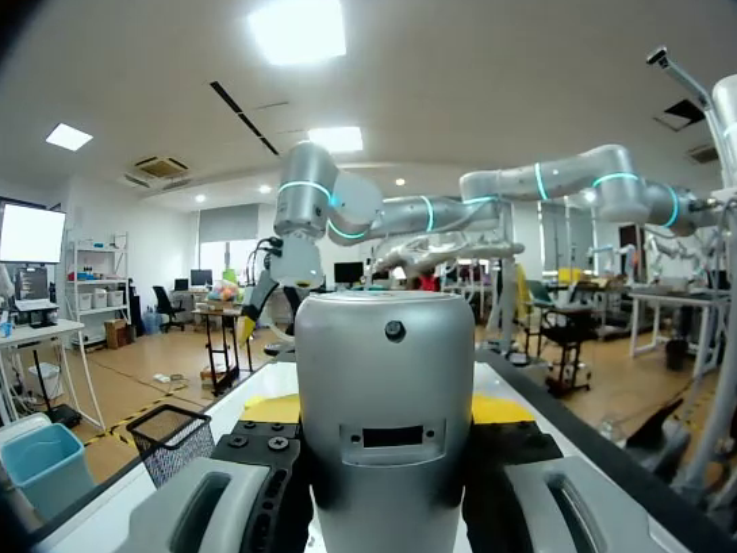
Query: Checking: how far is pixel (327, 386) from pixel (415, 180)?
(A) 481 cm
(B) 265 cm
(C) 871 cm
(D) 147 cm
Result: (A)
Query: Checking: how far is pixel (576, 203) from my camera right now?
(A) 1184 cm
(B) 388 cm
(C) 678 cm
(D) 2068 cm
Result: (B)
Query: ok so pixel (361, 203) and pixel (415, 180), which one is further away from the camera in this shot
(A) pixel (415, 180)
(B) pixel (361, 203)
Result: (A)
Query: Could you figure out which of pixel (327, 386) and pixel (396, 106) is farther away?
(A) pixel (396, 106)
(B) pixel (327, 386)
Result: (A)
